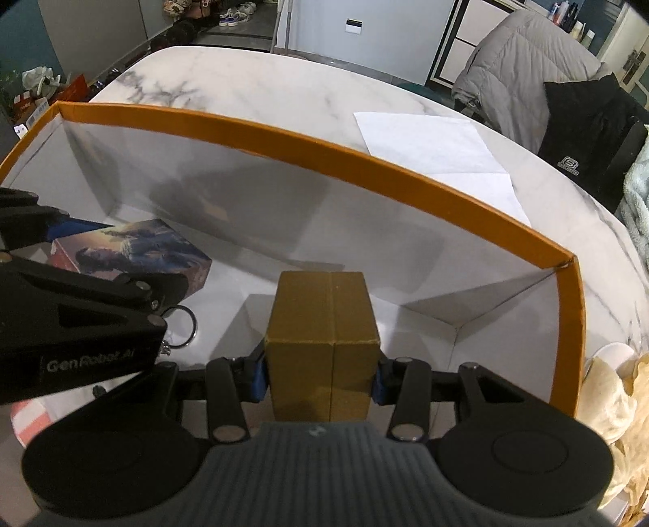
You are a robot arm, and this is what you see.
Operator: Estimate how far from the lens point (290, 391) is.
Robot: Looks like 10.9 cm.
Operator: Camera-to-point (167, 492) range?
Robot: I'd estimate 3.9 cm.
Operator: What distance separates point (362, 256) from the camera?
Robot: Estimated at 17.3 cm.
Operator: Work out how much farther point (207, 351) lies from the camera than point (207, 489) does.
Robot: By about 14.3 cm.
